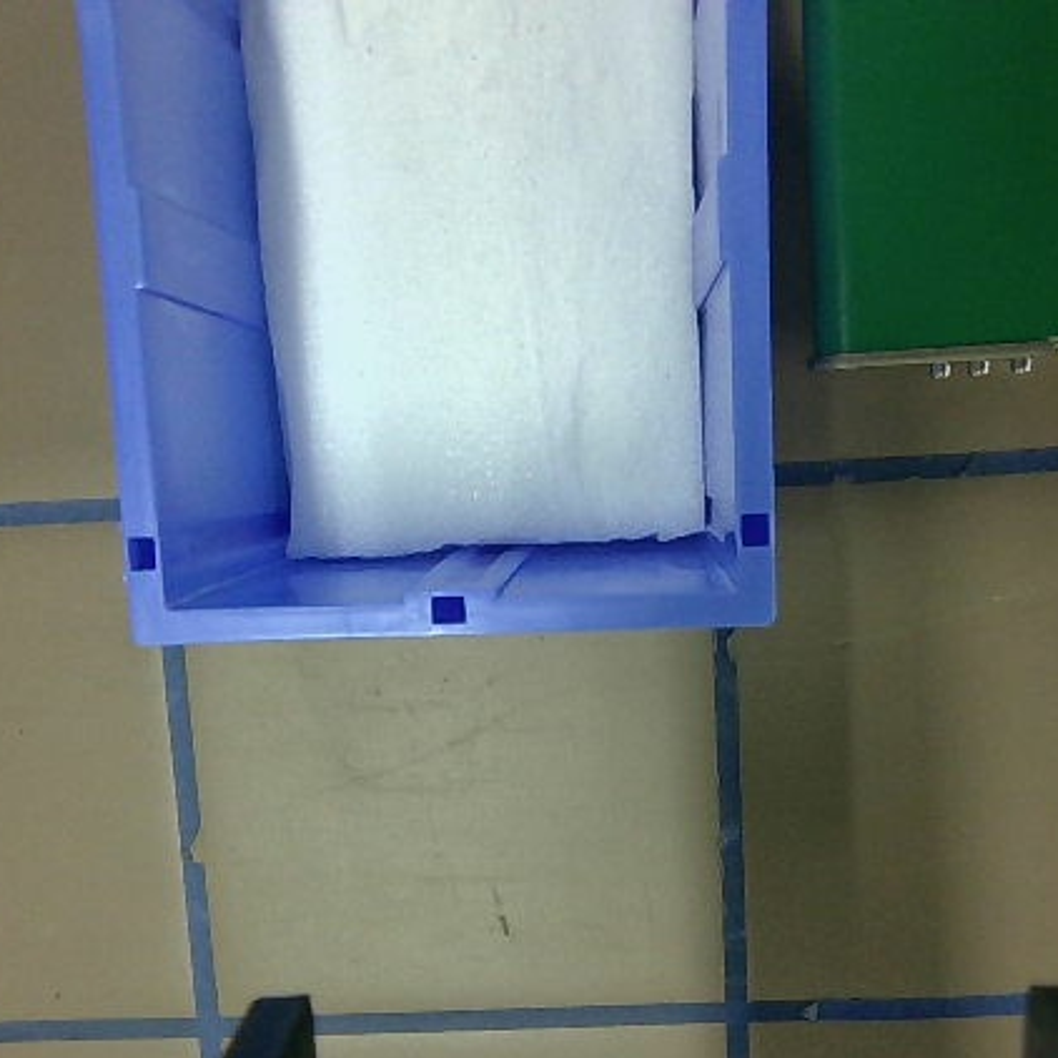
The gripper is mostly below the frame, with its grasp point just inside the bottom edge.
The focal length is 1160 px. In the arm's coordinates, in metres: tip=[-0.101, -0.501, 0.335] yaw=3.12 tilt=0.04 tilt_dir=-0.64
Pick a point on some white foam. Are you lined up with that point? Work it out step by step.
White foam: at (477, 161)
Spot straight below the gripper: (633, 668)
Error right in the image: about -0.056 m
Error up in the image: about 0.201 m
Image right, in the arm's axes = (cos(yaw), sin(yaw)) = (cos(3.12), sin(3.12)) = (-1.000, 0.022)
Image up, in the arm's axes = (-sin(yaw), cos(yaw)) = (-0.022, -1.000)
Move = error right * image right + error up * image up = -0.056 * (-1.000, 0.022) + 0.201 * (-0.022, -1.000) = (0.052, -0.202) m
Target = tip + move = (-0.101, -0.501) + (0.052, -0.202) = (-0.049, -0.703) m
Length of the move = sqrt(0.052^2 + (-0.202)^2) = 0.209 m
Lined up (within 0.02 m)? 0.209 >= 0.02, so no
